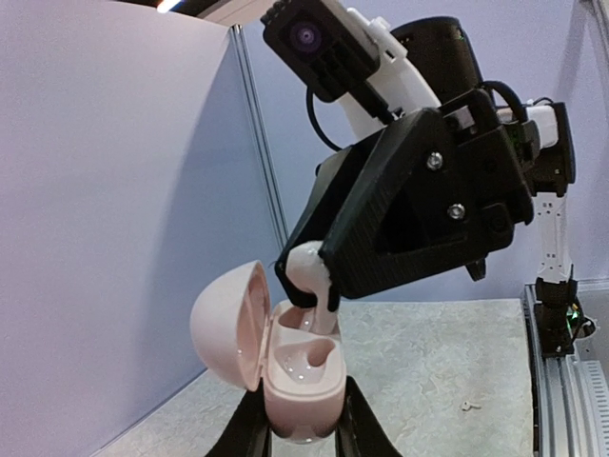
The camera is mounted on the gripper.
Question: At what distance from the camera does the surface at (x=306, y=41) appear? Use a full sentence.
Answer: The surface at (x=306, y=41) has a depth from the camera of 5.0 in.

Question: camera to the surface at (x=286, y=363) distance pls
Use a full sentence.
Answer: Looking through the camera, the surface at (x=286, y=363) is about 3.0 in away.

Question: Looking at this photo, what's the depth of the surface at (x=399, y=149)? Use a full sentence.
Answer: Seen from the camera, the surface at (x=399, y=149) lies at a depth of 4.0 in.

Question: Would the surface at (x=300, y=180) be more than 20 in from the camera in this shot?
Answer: Yes.

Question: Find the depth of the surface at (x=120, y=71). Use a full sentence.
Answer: The depth of the surface at (x=120, y=71) is 23.7 in.

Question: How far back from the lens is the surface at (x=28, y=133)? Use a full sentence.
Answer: In camera coordinates, the surface at (x=28, y=133) has a depth of 17.0 in.

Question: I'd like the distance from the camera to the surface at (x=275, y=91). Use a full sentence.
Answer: From where the picture was taken, the surface at (x=275, y=91) is about 37.6 in away.

